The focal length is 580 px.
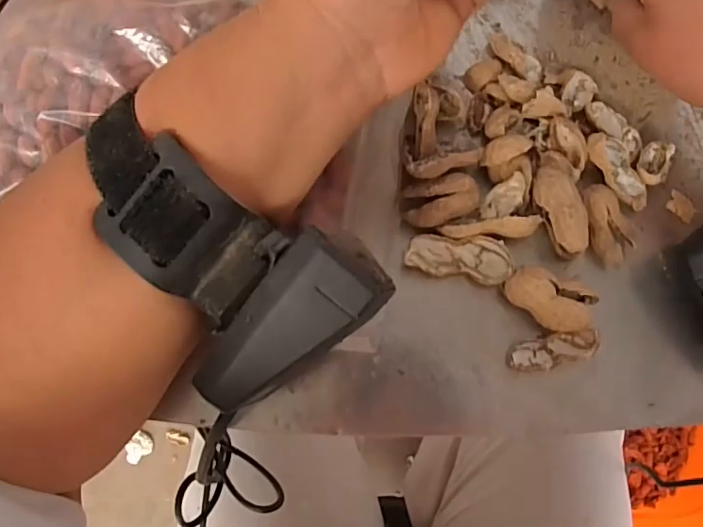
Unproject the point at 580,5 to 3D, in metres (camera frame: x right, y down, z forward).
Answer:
(0.113, -0.137, 0.263)

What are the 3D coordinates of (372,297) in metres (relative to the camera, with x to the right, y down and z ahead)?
(0.006, 0.010, 0.172)

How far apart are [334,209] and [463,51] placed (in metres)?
0.103

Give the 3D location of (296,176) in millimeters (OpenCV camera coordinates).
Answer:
(-18, -27, 184)

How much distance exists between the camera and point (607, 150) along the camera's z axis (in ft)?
0.758

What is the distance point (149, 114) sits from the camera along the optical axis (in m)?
0.164

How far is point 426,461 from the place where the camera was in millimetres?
613

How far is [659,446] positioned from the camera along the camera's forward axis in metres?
0.869

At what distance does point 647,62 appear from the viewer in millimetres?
205

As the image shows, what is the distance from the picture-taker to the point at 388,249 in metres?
0.229

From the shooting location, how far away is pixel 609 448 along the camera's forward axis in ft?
1.560

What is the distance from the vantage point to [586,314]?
0.211m

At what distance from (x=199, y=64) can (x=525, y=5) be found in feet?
0.595

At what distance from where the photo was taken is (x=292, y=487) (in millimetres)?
479

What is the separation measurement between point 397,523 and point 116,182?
480 millimetres
